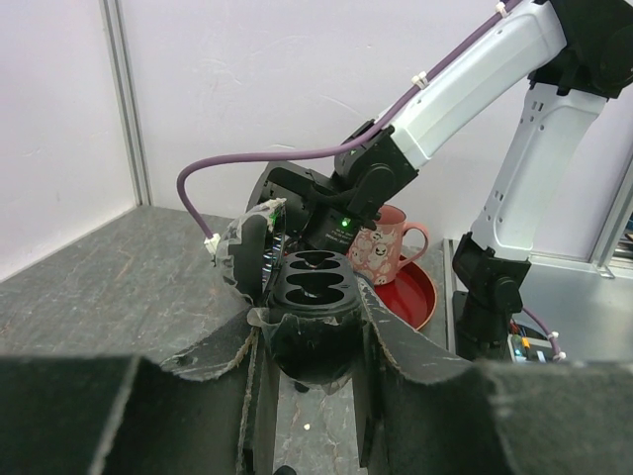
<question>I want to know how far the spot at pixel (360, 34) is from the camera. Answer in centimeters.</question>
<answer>69.6</answer>
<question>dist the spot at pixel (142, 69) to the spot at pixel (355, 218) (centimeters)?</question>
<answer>69.4</answer>
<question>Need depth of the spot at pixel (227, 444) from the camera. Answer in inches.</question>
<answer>2.4</answer>
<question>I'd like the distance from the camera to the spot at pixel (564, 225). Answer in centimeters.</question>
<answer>75.2</answer>
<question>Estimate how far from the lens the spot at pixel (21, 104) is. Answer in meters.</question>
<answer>0.647</answer>
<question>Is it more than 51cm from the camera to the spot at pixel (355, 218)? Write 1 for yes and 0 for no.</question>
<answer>0</answer>
